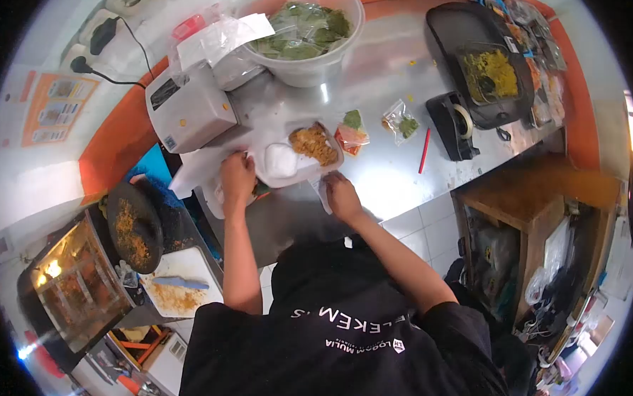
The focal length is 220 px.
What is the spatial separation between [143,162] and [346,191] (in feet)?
2.35

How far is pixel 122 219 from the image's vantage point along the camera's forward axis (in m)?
0.59

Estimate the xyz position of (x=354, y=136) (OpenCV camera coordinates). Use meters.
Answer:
(0.102, -0.165, 0.563)

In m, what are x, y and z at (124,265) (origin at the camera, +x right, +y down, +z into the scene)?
(-0.753, 0.265, 0.566)

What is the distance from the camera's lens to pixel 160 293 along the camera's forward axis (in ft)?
2.29

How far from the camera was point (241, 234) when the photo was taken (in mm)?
411

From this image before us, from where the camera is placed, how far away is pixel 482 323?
10.08 inches

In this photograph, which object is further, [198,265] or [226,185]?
[198,265]

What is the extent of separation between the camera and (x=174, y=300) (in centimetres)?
70.1

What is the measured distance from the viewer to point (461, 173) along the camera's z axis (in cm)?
58.0

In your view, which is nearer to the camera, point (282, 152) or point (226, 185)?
point (226, 185)

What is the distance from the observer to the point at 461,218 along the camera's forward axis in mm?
1398

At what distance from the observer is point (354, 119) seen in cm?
54.9

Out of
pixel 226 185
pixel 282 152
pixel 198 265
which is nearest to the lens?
pixel 226 185

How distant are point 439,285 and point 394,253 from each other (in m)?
0.12

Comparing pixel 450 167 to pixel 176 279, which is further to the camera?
pixel 176 279

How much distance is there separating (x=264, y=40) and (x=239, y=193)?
35.6 cm

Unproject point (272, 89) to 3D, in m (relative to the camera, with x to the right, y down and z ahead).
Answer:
(-0.149, -0.371, 0.665)

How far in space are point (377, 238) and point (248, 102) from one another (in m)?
0.60

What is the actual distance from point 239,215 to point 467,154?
0.61 metres

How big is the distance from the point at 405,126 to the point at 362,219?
292 mm

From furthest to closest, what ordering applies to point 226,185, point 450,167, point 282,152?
point 450,167
point 282,152
point 226,185

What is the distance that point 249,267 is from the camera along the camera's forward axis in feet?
1.32
